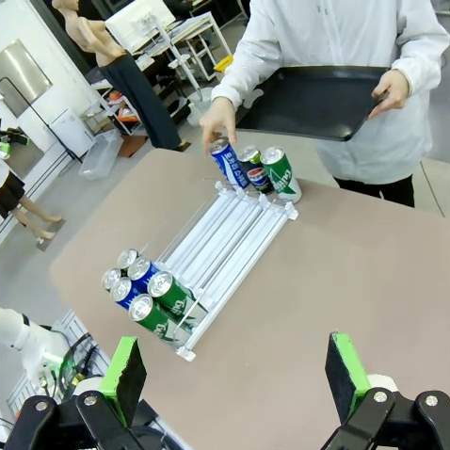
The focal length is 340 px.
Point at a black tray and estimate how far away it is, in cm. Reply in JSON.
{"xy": [324, 103], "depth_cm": 63.0}
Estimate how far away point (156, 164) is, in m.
1.13
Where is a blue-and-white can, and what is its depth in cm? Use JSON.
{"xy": [221, 151], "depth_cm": 77.2}
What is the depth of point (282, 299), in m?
0.62
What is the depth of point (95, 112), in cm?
365.9
